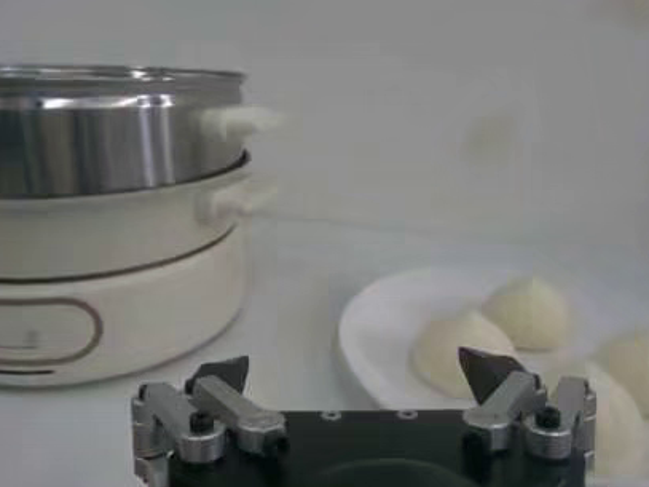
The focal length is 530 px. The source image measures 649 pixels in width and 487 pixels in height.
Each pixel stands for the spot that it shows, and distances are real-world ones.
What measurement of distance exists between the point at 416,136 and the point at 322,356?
378mm

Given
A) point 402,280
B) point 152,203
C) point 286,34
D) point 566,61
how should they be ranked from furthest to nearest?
point 286,34
point 566,61
point 402,280
point 152,203

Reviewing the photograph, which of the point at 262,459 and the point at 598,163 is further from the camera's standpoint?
the point at 598,163

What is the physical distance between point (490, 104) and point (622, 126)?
0.166 m

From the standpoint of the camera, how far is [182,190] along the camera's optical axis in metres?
0.375

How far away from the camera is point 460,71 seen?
2.204 feet

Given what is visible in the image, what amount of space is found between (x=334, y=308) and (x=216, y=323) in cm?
12.6

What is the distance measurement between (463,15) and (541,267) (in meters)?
0.328

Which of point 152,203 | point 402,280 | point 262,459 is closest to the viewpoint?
point 262,459

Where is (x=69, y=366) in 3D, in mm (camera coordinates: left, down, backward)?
(183, 88, -378)

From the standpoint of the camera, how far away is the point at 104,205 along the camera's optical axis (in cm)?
34.3

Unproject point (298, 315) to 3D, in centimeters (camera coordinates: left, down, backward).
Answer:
(2.5, 6.9, -51.2)

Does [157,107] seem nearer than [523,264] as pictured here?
Yes

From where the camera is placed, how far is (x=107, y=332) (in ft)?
1.247

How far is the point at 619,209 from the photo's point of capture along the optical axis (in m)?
0.680

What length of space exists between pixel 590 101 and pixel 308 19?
38.1 cm

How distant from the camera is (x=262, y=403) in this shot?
379mm

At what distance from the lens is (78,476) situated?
31.9cm

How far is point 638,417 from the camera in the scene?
1.079ft

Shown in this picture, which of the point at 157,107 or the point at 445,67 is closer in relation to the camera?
the point at 157,107

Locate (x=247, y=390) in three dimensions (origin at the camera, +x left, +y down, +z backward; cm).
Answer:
(5.7, 10.9, -39.3)

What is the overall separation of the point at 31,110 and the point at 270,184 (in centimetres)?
47.4

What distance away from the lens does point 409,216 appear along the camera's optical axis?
0.739 m
